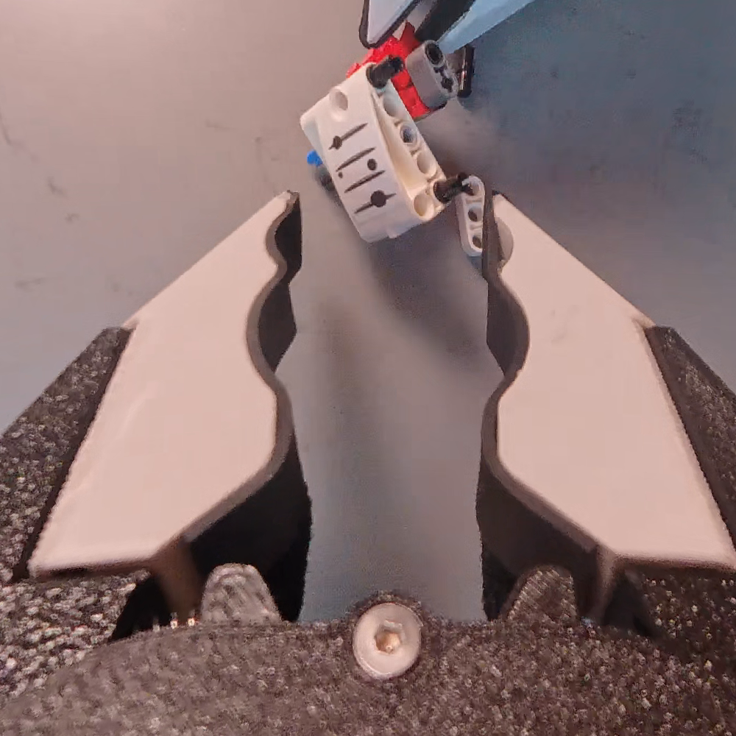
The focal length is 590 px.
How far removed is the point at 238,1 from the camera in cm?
16.6

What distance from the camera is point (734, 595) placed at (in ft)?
0.206

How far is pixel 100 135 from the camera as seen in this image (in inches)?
6.42

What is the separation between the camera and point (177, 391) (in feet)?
0.281

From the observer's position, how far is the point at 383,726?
0.053m
